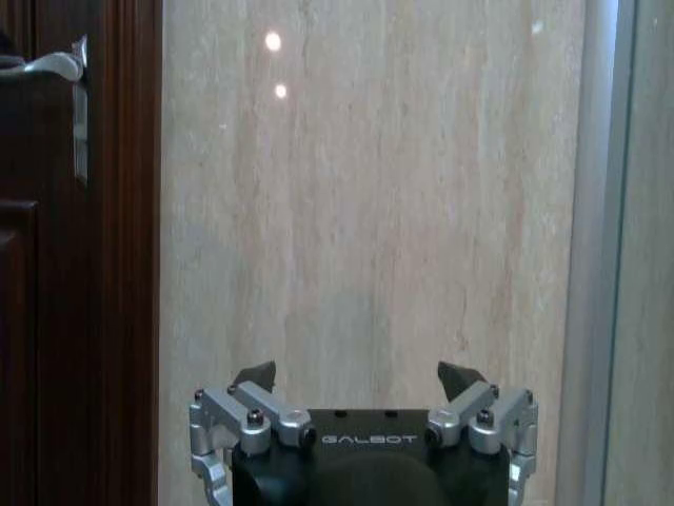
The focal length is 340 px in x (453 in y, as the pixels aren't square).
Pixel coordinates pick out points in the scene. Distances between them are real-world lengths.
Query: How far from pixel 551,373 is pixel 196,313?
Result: 44 centimeters
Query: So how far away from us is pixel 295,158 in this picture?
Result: 39 centimeters
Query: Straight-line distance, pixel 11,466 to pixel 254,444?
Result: 55 centimeters
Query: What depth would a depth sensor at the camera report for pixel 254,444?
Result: 12 centimeters
